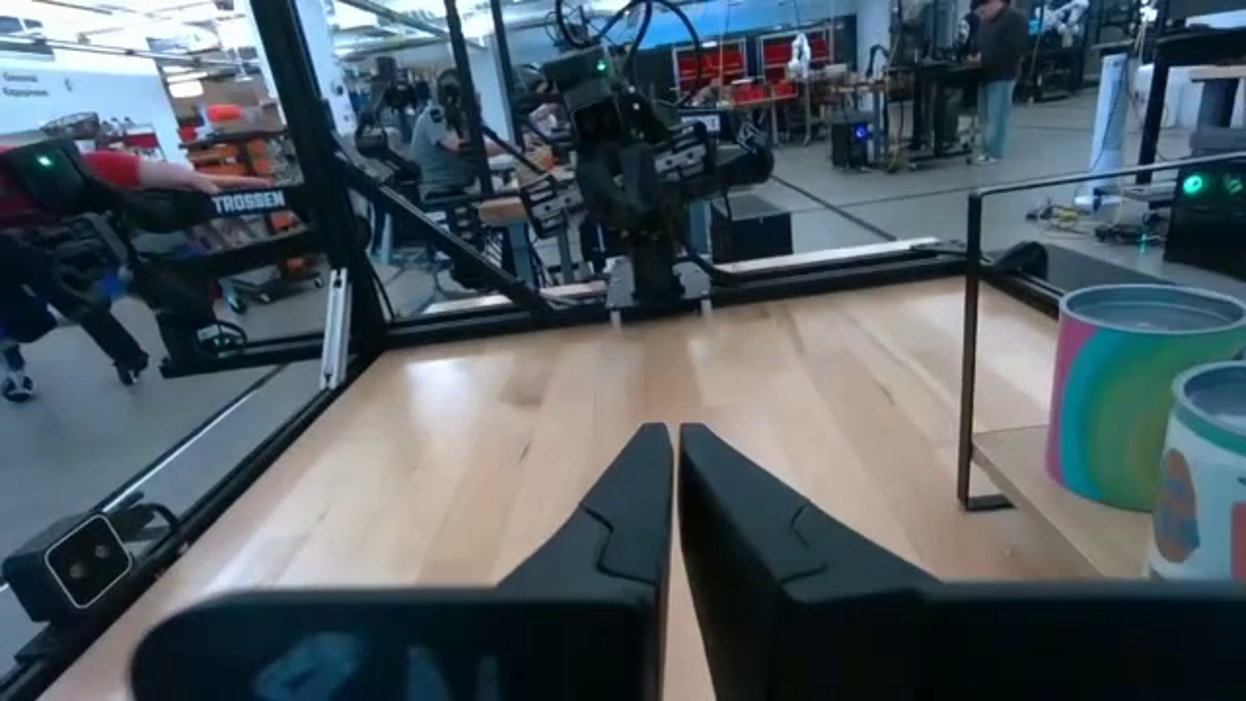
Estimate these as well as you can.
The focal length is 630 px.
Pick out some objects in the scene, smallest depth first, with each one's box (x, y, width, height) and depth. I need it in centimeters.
1. colorful paint can: [1147, 362, 99, 218], 19.8 cm
2. colorful paint can: [1045, 284, 201, 226], 25.5 cm
3. wooden shelf: [975, 426, 176, 152], 26.1 cm
4. black camera: [2, 514, 130, 109], 37.1 cm

